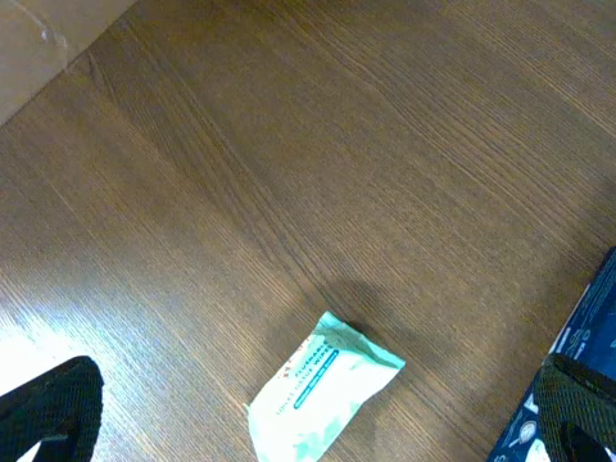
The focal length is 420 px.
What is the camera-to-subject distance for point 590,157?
33.0 centimetres

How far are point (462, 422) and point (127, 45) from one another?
464 mm

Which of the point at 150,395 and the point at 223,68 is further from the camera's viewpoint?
the point at 223,68

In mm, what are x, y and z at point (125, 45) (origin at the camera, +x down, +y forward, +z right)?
(-187, 431, -184)

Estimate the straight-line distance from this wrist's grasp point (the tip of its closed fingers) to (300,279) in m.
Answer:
0.256

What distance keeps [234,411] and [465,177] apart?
27.0 centimetres

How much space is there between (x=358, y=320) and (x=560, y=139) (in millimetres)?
228

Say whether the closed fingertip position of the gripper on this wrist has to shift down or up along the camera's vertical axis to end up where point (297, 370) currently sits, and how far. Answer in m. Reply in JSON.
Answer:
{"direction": "down", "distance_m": 0.065}

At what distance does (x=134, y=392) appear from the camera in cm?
35.4

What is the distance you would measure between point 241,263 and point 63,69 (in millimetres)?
280

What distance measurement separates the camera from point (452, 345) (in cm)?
31.9

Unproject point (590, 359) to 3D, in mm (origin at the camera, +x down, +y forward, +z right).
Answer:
(83, 255, 183)

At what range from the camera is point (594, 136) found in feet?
1.091

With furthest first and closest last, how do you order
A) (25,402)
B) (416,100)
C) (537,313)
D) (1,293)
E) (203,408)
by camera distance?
1. (1,293)
2. (416,100)
3. (203,408)
4. (537,313)
5. (25,402)

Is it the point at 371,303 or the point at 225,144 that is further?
the point at 225,144

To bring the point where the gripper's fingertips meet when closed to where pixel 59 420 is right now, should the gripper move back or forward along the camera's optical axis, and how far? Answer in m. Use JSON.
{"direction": "back", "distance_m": 0.024}

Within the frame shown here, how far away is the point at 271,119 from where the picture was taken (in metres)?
0.386

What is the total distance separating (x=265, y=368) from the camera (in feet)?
1.117

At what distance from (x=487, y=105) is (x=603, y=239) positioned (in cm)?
14.6

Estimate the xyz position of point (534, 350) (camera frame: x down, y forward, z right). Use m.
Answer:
(0.092, 0.307, 0.174)

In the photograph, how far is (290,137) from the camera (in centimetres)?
37.9

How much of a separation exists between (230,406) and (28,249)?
239 millimetres

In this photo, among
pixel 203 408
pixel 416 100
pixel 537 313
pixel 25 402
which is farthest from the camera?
pixel 416 100

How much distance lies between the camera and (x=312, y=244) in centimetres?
35.5

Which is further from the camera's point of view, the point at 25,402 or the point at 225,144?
the point at 225,144

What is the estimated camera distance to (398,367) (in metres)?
0.277

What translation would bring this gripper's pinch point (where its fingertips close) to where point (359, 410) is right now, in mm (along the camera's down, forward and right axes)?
(106, 227, 36)
